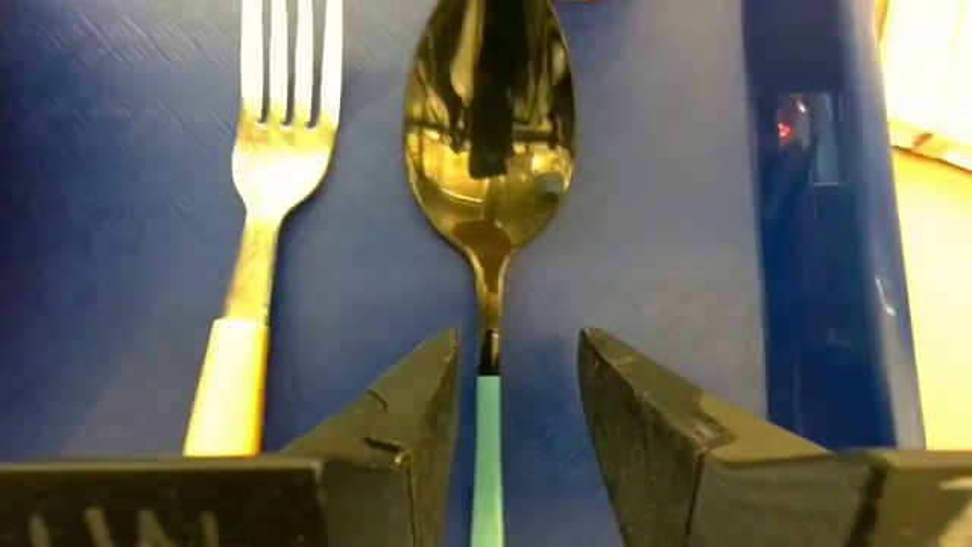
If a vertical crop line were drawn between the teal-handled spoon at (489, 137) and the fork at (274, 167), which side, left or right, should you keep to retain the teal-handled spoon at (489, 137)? right
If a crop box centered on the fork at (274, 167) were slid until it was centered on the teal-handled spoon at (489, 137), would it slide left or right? right
